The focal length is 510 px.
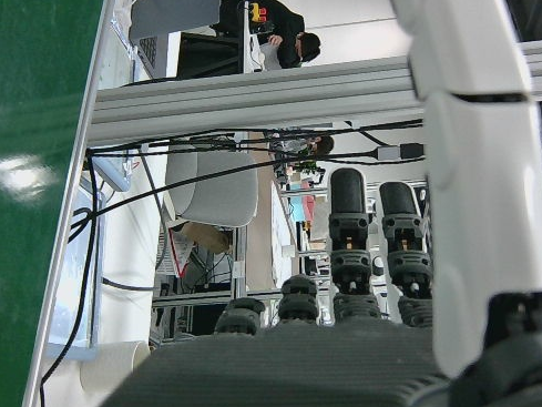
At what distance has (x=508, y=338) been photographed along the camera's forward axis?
0.085 m

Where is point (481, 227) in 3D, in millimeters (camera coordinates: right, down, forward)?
(37, 4, 88)

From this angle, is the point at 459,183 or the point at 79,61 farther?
the point at 79,61

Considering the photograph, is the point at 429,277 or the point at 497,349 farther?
the point at 429,277

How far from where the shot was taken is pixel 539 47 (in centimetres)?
51.7

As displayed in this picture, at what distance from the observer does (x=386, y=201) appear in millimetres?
260

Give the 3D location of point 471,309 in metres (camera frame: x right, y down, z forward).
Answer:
(0.035, 0.019, 0.089)

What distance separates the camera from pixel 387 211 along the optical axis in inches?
9.99

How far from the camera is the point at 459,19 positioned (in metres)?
0.096

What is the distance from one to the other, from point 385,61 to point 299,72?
3.64 inches

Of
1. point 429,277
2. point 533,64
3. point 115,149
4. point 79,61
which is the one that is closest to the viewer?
point 429,277

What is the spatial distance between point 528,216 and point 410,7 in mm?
50

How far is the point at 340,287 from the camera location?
23.0 cm

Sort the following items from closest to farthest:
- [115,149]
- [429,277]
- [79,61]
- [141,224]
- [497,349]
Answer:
[497,349], [429,277], [79,61], [115,149], [141,224]

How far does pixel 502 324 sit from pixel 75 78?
0.379 meters

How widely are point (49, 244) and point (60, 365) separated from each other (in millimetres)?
565

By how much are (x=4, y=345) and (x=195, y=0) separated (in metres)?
1.077

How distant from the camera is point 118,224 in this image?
107.0 cm

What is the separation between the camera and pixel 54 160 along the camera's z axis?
357 millimetres

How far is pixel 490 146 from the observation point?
0.089 meters

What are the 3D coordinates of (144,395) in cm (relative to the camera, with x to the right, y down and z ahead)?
(-2.3, 3.5, 9.7)
